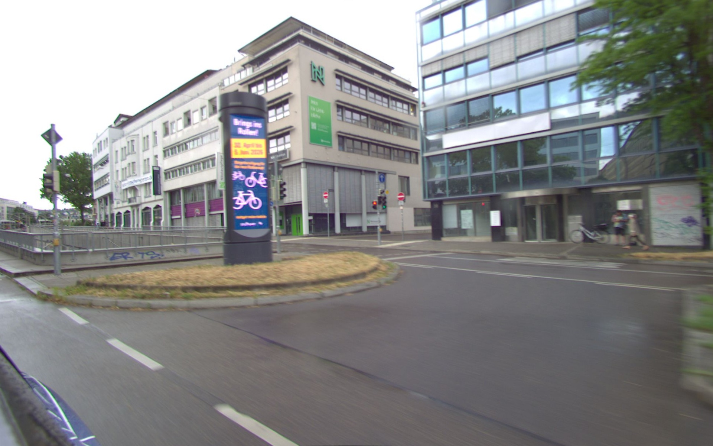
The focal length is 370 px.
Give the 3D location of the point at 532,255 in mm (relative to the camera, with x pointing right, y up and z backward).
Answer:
(8138, -1465, -16623)

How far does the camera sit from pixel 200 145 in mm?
45381

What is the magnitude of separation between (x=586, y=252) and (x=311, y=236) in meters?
23.7

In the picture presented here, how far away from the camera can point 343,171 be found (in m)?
37.8

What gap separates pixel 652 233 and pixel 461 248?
9051mm

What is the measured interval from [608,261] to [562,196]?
7564mm

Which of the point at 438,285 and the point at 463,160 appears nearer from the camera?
the point at 438,285

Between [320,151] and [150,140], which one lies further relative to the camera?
[150,140]

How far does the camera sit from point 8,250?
1863 centimetres

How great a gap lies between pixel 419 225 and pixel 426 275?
3763 centimetres

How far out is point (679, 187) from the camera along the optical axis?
57.5 ft

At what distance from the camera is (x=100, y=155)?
71519mm

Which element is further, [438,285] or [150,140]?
[150,140]

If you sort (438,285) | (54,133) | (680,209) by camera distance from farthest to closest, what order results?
1. (680,209)
2. (54,133)
3. (438,285)

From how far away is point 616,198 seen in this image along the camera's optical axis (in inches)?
757

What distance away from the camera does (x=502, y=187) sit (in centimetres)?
2234

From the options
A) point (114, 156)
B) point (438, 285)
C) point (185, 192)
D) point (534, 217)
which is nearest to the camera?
point (438, 285)

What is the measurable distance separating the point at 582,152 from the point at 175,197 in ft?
160

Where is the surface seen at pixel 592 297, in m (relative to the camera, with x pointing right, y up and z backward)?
(4.70, -1.44, -7.22)

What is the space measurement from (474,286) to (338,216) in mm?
28249

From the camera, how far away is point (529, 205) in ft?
71.5

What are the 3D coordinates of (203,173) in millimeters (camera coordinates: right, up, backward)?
(-17981, 5691, -45069)

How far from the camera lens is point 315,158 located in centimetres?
3465
